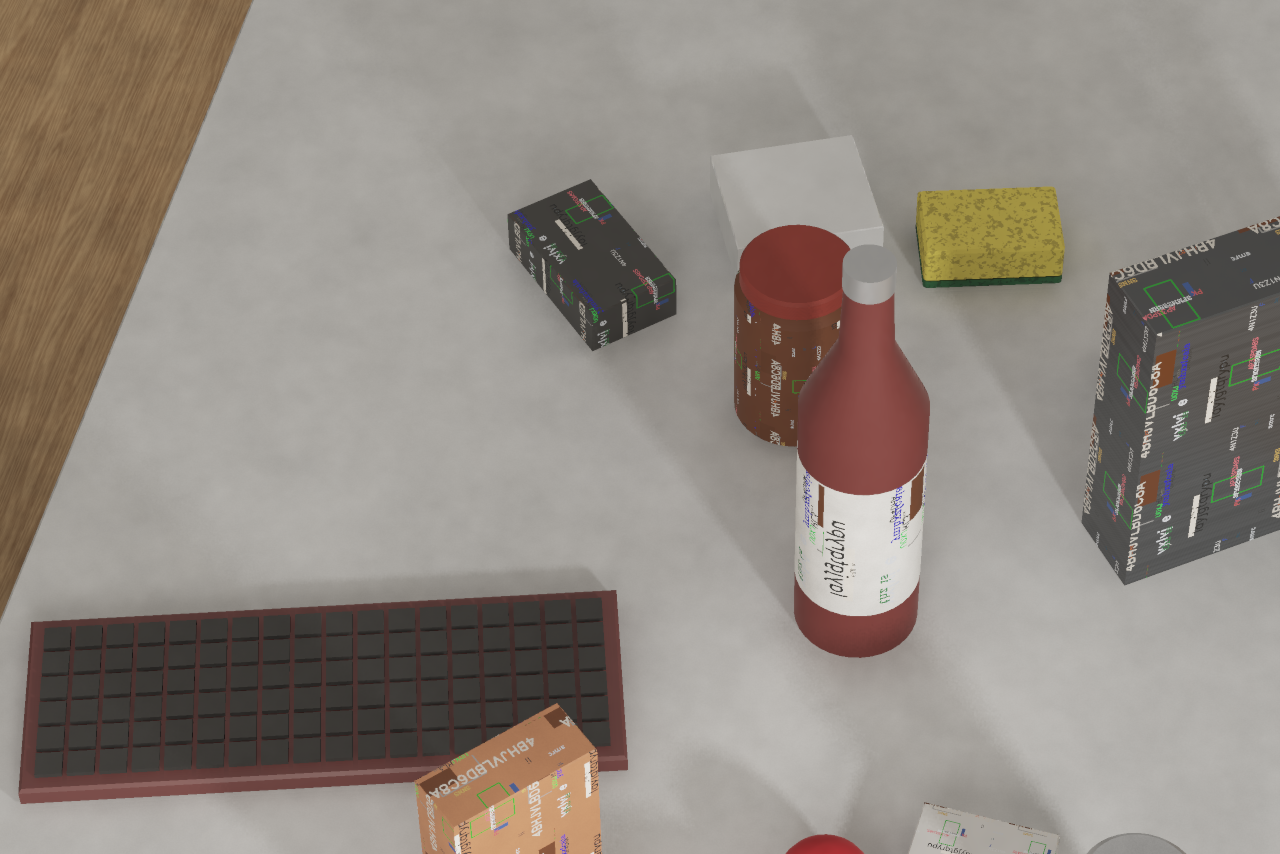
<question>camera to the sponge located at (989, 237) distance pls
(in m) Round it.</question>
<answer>About 2.4 m</answer>
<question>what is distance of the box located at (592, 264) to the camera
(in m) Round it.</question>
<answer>About 2.4 m</answer>
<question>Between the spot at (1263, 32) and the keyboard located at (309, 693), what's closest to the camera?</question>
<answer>The keyboard located at (309, 693)</answer>
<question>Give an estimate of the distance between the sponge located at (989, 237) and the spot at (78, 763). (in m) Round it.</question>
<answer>About 0.7 m</answer>
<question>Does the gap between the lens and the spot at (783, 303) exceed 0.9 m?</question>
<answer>Yep</answer>
